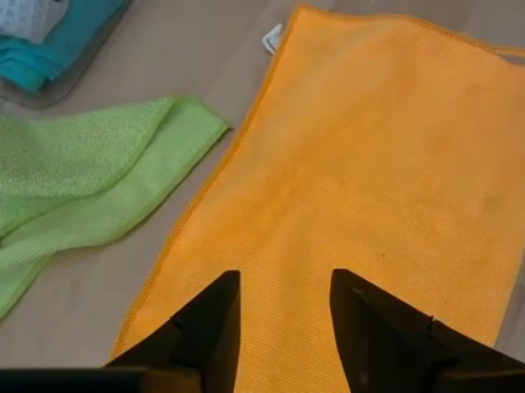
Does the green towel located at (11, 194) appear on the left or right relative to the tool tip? Left.
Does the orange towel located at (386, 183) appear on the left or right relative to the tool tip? Right.
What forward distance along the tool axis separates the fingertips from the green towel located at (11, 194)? Approx. 0.148 m.
